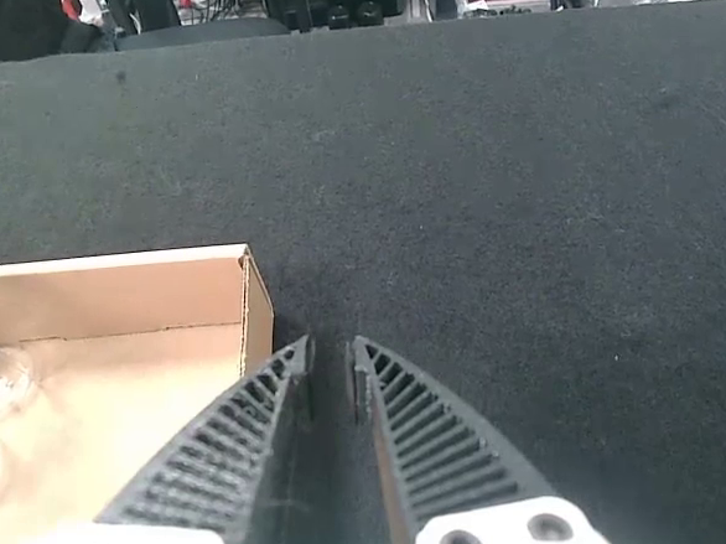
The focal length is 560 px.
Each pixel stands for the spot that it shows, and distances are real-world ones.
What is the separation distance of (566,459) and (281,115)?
0.247 metres

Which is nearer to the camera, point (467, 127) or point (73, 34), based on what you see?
point (467, 127)

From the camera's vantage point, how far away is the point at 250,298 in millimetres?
217

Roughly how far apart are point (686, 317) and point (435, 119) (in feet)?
0.557

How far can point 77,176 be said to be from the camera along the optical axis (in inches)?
13.03

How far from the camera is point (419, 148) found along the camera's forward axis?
31.7cm

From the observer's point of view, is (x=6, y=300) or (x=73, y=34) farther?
(x=73, y=34)

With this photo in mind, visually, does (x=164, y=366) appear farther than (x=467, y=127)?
No

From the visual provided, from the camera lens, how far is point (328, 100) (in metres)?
0.348

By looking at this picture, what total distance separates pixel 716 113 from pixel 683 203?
2.82 inches

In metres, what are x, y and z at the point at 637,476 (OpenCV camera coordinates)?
(0.102, 0.076, 0.209)

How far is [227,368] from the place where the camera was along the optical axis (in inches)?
9.69

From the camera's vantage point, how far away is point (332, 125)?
1.099 ft

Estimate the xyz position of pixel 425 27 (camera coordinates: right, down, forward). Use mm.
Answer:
(42, -164, 379)

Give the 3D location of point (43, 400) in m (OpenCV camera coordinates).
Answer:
(-0.139, 0.056, 0.247)

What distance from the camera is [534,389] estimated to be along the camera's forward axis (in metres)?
0.232

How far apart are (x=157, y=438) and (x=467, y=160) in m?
0.207

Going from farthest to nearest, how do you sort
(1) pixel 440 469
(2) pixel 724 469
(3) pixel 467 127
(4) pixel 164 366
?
1. (3) pixel 467 127
2. (4) pixel 164 366
3. (2) pixel 724 469
4. (1) pixel 440 469

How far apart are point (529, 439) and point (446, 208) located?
12.3 cm

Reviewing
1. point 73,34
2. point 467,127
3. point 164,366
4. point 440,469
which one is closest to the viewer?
point 440,469

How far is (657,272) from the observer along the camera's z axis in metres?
0.258

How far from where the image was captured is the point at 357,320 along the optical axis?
0.259 m
